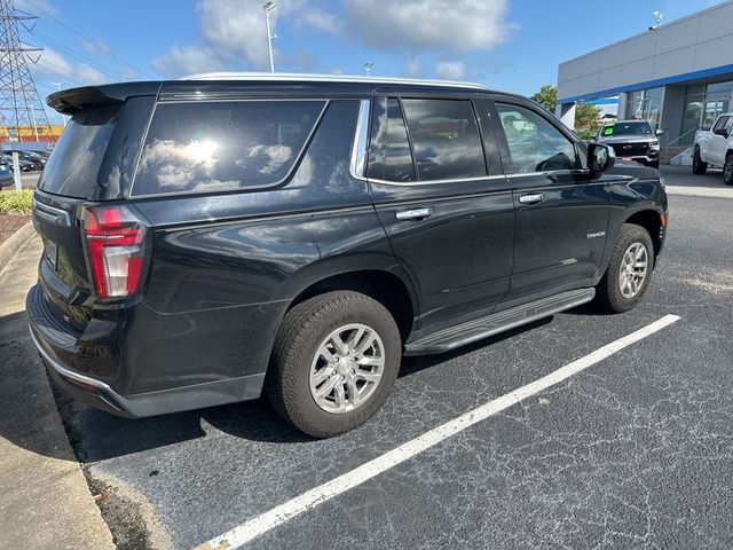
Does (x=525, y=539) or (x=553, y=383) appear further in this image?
(x=553, y=383)

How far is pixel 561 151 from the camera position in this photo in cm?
392

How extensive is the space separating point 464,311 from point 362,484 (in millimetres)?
1329

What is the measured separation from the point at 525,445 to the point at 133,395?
1978 millimetres

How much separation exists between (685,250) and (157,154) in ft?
23.1

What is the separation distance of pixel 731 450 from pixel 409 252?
1923 mm

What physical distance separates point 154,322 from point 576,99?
36715mm

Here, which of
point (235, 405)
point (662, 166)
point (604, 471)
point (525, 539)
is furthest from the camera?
point (662, 166)

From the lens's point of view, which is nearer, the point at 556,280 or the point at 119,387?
the point at 119,387

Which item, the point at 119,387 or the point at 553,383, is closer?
the point at 119,387

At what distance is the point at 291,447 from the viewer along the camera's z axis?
2.91m

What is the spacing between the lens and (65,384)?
100 inches

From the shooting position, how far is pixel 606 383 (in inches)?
136

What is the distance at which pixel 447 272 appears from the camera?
3.20 m

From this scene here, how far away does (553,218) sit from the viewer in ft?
12.2

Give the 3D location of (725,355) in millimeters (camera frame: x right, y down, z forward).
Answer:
(2557, 575, 3793)

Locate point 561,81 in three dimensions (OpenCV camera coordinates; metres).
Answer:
(13.20, -13.04, 36.00)

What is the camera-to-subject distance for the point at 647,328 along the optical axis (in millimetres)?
4344

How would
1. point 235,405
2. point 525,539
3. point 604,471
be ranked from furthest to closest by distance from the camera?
point 235,405, point 604,471, point 525,539

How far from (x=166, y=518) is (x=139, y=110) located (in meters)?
1.82

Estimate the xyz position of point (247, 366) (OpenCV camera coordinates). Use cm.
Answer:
(-58, 45, 261)

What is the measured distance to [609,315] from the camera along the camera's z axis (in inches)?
183

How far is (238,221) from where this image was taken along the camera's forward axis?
2424 millimetres
